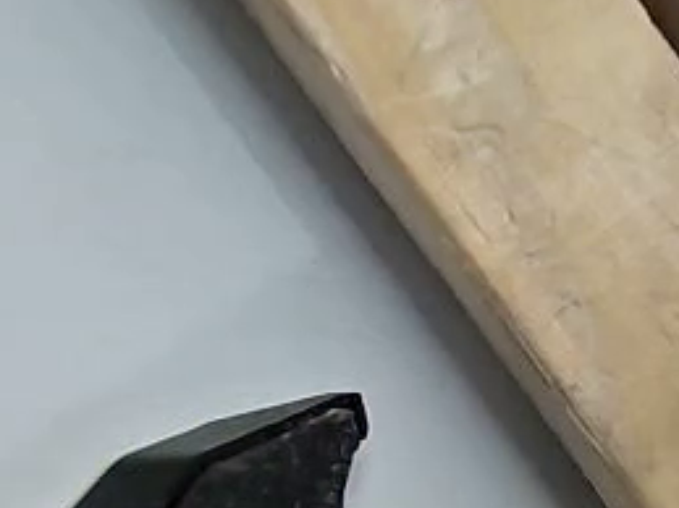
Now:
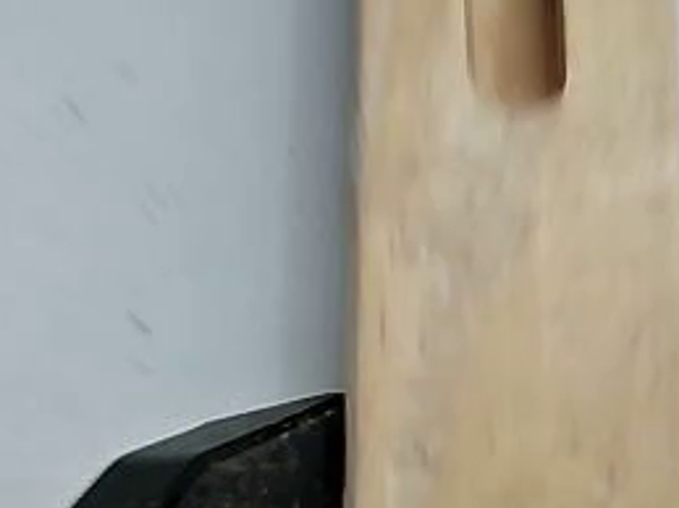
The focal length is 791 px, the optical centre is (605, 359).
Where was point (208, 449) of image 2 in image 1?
on the gripper
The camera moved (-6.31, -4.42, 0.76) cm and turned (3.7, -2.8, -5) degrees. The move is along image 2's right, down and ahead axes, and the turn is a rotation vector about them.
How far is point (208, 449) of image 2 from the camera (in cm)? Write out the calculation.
In image 1: it moves with the camera, so can't triangulate
Depth by eye ~ 7.1 cm
